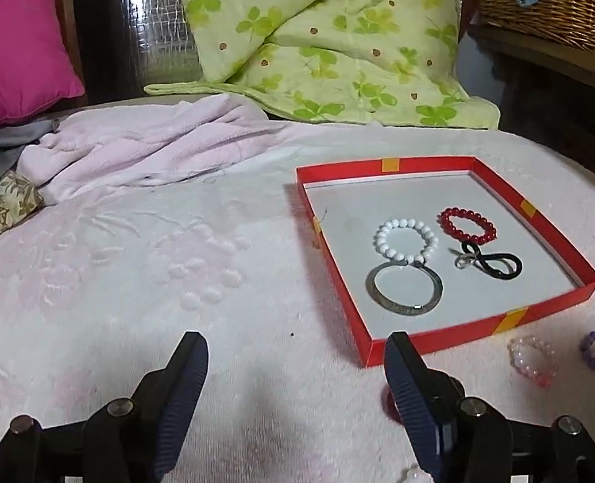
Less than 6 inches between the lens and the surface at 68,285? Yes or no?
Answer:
No.
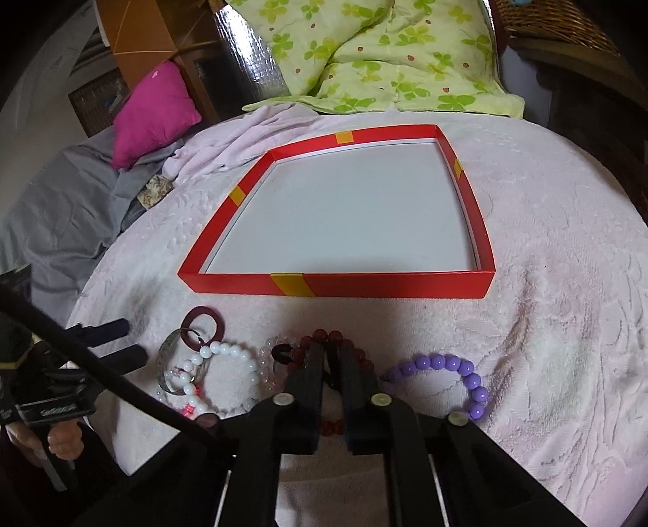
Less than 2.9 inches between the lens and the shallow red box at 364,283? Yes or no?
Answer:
No.
